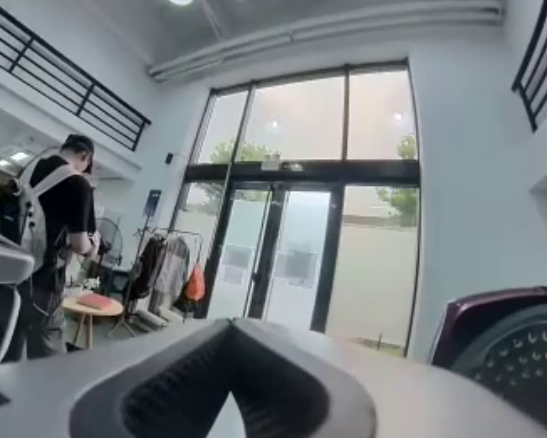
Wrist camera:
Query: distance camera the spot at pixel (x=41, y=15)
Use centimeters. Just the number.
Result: 214.5
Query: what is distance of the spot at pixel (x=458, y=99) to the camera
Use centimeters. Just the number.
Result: 251.3
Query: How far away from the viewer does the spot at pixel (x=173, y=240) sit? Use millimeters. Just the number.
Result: 3269
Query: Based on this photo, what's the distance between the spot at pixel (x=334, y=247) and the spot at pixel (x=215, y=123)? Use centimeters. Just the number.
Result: 301.2
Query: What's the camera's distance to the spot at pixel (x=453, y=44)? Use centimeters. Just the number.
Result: 265.9
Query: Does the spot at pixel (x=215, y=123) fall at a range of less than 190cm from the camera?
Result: No
